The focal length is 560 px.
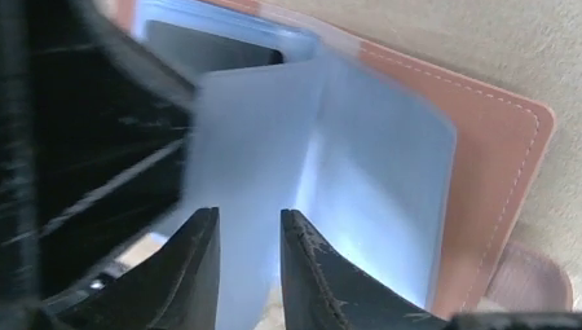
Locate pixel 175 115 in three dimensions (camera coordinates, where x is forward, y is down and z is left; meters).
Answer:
(0.134, -0.012, 0.028)

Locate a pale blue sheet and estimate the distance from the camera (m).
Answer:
[278, 152], 0.181 m

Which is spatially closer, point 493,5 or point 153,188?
point 153,188

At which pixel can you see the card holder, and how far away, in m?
(486,161), 0.179 m

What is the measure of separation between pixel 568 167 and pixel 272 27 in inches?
3.96

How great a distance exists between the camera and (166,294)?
0.086 meters

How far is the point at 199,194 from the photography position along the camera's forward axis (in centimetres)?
15.8

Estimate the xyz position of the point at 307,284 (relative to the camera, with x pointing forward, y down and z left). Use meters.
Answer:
(0.093, 0.019, -0.002)

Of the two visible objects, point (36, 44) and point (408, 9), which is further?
point (408, 9)

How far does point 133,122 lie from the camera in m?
0.123

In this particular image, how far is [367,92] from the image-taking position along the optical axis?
18.1 centimetres

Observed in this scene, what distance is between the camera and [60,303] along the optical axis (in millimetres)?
126

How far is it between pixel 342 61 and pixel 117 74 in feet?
0.303

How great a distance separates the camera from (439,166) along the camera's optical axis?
0.573 feet

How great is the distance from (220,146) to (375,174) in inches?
2.22

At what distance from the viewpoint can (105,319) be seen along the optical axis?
0.244 feet

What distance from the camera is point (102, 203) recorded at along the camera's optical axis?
0.129 metres

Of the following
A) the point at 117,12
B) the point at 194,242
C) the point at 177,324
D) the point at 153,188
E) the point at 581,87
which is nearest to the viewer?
the point at 177,324

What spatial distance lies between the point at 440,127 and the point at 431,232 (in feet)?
0.108
